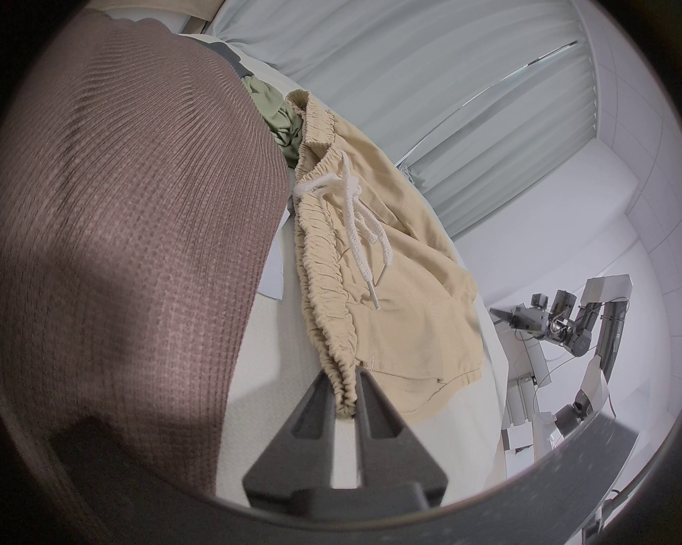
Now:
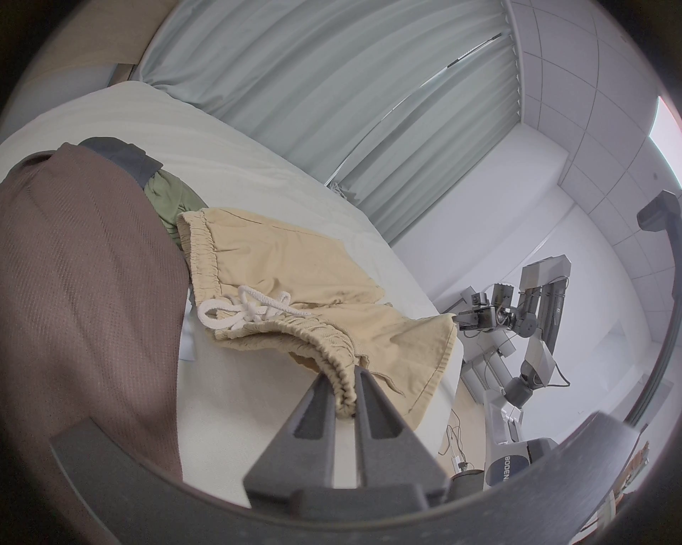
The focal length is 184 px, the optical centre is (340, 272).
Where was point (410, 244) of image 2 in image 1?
[470, 245]
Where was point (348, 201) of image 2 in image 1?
[416, 186]
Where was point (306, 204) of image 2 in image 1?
hidden
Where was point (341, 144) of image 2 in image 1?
[418, 125]
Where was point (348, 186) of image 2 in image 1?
[418, 171]
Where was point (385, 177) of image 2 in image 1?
[458, 167]
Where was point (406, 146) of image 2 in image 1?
[484, 138]
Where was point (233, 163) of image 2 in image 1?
hidden
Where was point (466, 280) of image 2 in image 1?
[521, 296]
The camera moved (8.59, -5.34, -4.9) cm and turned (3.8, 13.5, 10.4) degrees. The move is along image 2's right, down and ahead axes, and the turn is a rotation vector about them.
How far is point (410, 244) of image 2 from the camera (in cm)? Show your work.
Same point in image 1: (470, 245)
Lens distortion: too large to triangulate
Depth by eye ≈ 223.4 cm
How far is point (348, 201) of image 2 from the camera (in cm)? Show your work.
Same point in image 1: (416, 186)
Lens distortion: too large to triangulate
Depth by eye ≈ 158.0 cm
